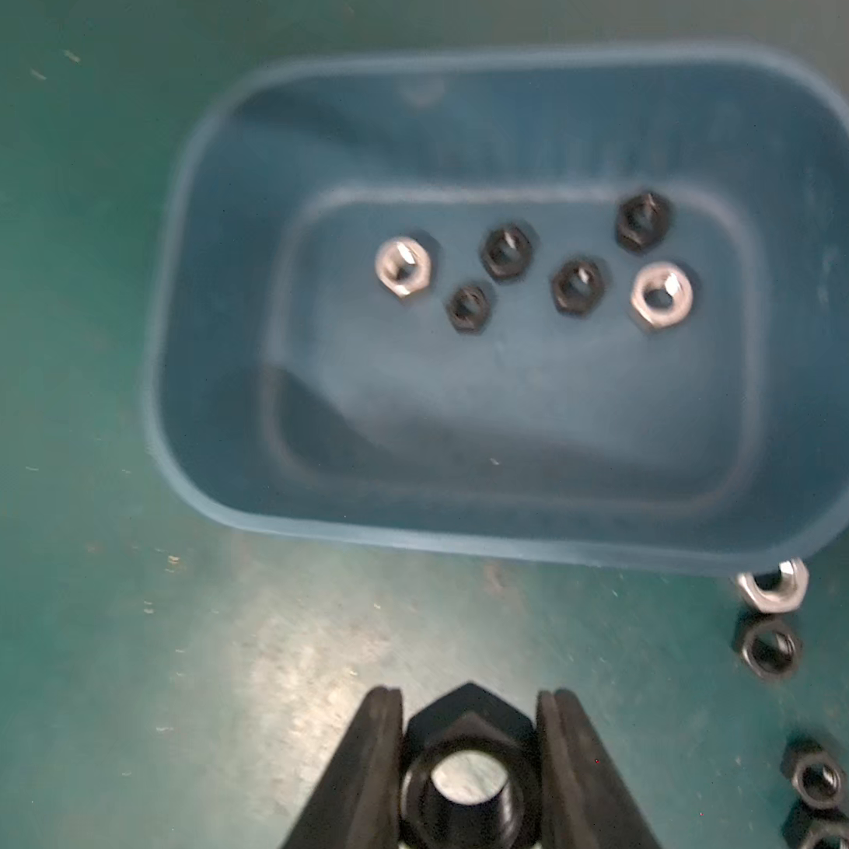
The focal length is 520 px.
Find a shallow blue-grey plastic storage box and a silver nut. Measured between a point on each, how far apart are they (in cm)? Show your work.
Shallow blue-grey plastic storage box: pixel (553, 436), depth ≈ 22.7 cm
Silver nut: pixel (403, 261), depth ≈ 23.6 cm
Difference across the image ≈ 9.9 cm
Depth difference = 23.6 - 22.7 = 0.9 cm
Straight-line distance = √(difference across the image² + depth difference²) = √(9.9² + 0.9²) = 9.9 cm
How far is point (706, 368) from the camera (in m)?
0.22
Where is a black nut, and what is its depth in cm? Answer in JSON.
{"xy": [641, 225], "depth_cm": 22.4}
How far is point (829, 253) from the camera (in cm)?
18.6
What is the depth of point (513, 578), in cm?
22.8
